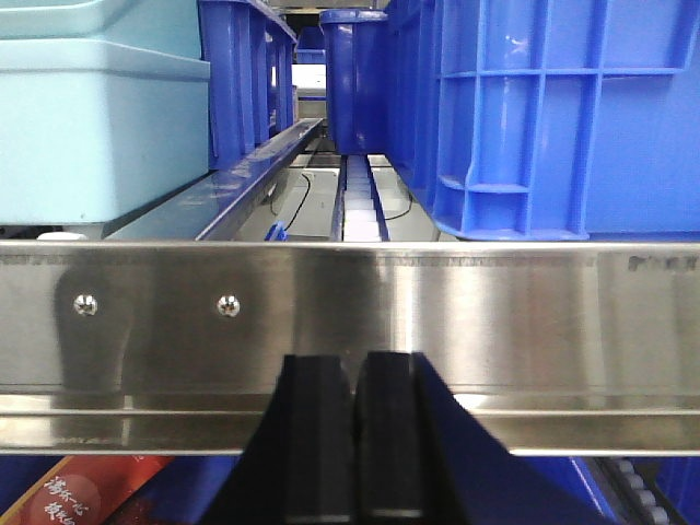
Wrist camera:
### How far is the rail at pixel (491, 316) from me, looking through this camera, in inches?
Roughly 8.9 inches

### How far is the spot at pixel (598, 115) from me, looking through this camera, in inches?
Roughly 10.0 inches

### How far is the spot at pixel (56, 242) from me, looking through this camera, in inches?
Roughly 8.4 inches

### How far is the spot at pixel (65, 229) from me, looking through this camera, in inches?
Roughly 12.4 inches

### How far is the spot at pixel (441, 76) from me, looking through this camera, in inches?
Roughly 11.4 inches

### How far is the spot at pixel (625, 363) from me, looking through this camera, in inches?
Roughly 8.9 inches

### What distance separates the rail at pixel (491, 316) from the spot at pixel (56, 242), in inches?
Roughly 7.0 inches

